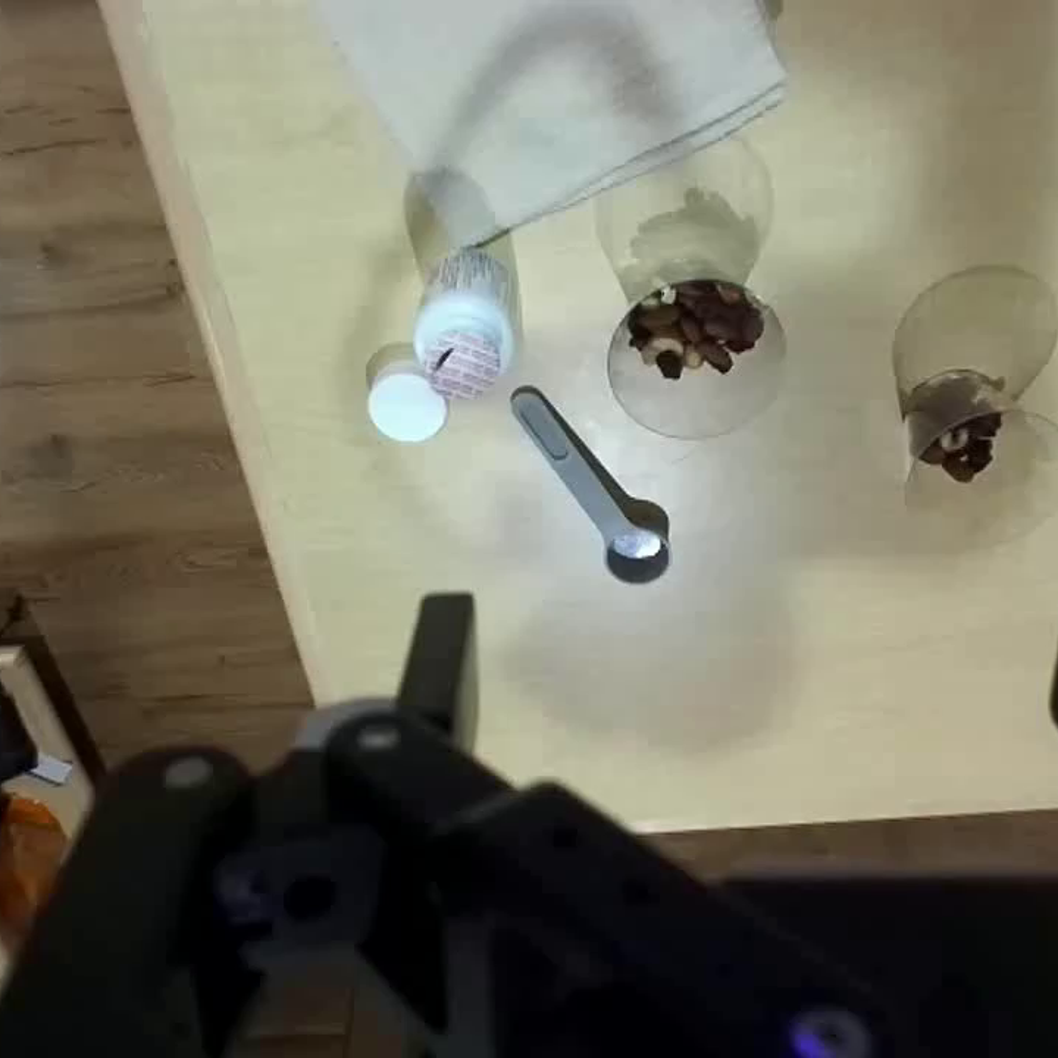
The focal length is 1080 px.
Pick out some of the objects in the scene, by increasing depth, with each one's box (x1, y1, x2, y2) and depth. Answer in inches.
white pill bottle: [411, 247, 519, 398], 19.6 in
white cloth: [317, 0, 785, 244], 19.9 in
clear glass cup: [594, 137, 786, 438], 21.8 in
white bottle cap: [367, 347, 448, 444], 23.5 in
gray measuring spoon: [510, 386, 670, 583], 25.6 in

